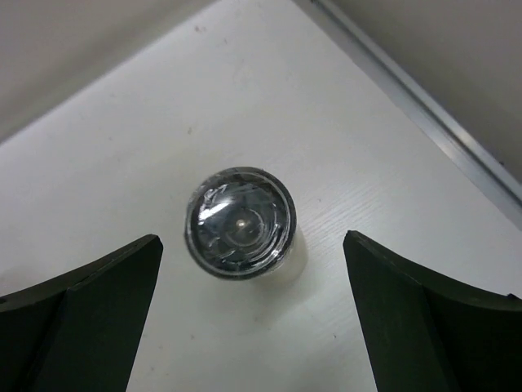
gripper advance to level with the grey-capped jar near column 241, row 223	20 millimeters.
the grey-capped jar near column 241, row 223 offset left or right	Left 6 millimeters.
